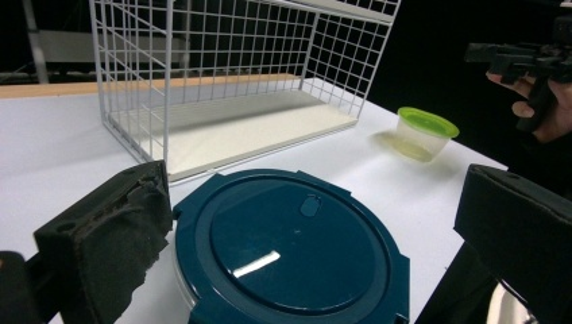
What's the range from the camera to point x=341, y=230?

The depth is 0.205 meters.

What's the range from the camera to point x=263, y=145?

The depth is 0.399 meters.

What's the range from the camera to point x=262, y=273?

The depth is 0.160 meters.

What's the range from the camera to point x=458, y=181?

The depth is 0.473 meters.

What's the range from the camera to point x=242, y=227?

The depth is 0.186 meters.

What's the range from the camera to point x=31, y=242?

The depth is 0.218 meters.

